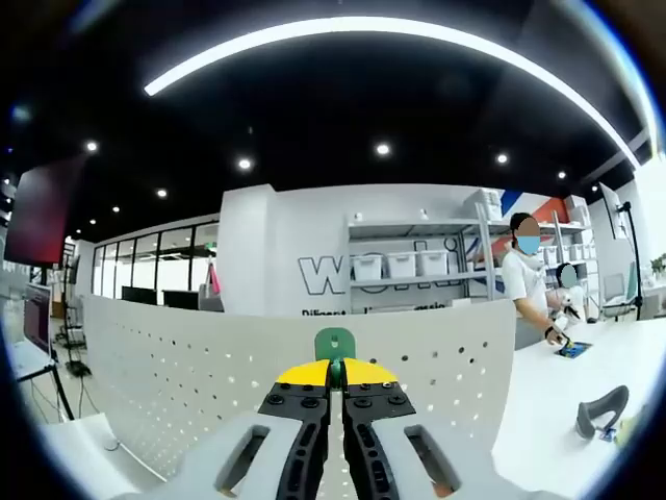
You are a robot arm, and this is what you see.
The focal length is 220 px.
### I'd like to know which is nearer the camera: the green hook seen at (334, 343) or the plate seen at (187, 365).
the green hook

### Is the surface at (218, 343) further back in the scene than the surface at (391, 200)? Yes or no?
no

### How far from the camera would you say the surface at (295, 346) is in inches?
approximately 6.6 inches

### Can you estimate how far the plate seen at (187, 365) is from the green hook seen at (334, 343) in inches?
approximately 6.8 inches

